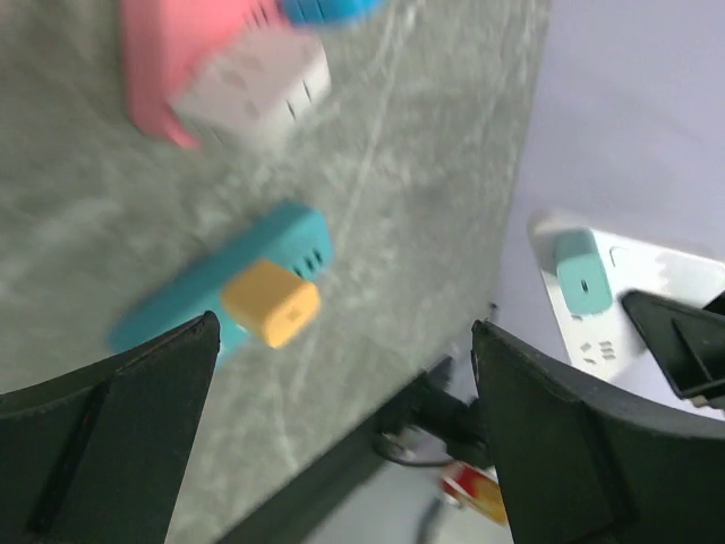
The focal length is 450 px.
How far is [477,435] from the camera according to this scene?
556mm

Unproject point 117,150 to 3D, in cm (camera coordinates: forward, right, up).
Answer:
(22.5, -12.5, 6.4)

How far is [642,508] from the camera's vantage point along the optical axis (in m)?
0.060

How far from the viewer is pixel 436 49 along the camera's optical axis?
16.80 inches

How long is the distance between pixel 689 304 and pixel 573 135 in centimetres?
45.1

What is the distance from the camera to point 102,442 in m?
0.085

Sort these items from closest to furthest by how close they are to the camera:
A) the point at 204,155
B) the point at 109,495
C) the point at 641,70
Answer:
the point at 109,495 → the point at 204,155 → the point at 641,70

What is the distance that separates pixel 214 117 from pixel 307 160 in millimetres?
153

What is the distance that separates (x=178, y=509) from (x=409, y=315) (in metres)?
0.324

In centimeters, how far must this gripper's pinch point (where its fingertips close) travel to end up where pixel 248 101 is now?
10.6

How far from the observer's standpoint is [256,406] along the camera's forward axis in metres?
0.376

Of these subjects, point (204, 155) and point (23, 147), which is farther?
point (204, 155)

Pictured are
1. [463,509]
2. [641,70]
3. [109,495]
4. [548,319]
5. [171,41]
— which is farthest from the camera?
[463,509]

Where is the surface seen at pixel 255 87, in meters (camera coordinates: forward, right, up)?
(0.189, -0.045, 0.080)

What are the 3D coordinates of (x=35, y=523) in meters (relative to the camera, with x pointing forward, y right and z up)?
(0.071, -0.053, -0.040)

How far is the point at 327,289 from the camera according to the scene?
40.5 cm

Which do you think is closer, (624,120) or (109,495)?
(109,495)

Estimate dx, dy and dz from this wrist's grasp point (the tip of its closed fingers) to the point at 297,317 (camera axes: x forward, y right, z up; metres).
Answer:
(0.115, -0.032, -0.008)

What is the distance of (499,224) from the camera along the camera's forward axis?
0.728 meters

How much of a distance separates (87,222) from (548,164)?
678mm

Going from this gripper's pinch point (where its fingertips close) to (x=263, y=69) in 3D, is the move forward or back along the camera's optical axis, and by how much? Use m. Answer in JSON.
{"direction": "forward", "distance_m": 0.045}

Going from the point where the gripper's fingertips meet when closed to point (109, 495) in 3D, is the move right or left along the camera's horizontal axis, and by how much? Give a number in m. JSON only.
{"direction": "left", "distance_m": 0.044}

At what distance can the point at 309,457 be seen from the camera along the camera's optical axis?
18.53 inches

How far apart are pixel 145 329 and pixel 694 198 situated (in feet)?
2.317

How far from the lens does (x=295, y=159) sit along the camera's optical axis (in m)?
0.324

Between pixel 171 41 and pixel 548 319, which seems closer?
pixel 171 41

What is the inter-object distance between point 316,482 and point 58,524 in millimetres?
463
